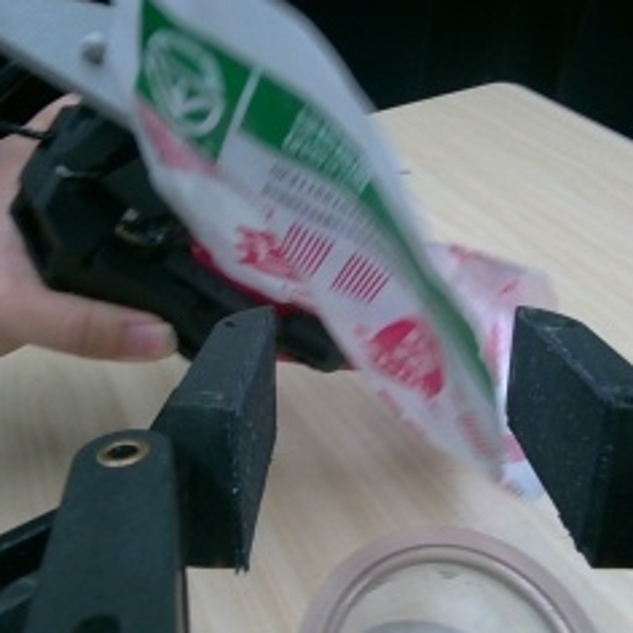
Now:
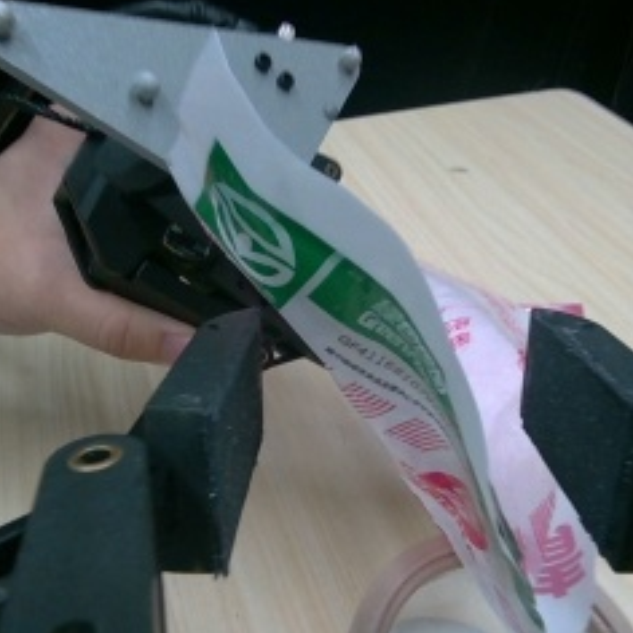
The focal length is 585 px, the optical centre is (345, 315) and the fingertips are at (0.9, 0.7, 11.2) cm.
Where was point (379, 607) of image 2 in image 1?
[329, 606]
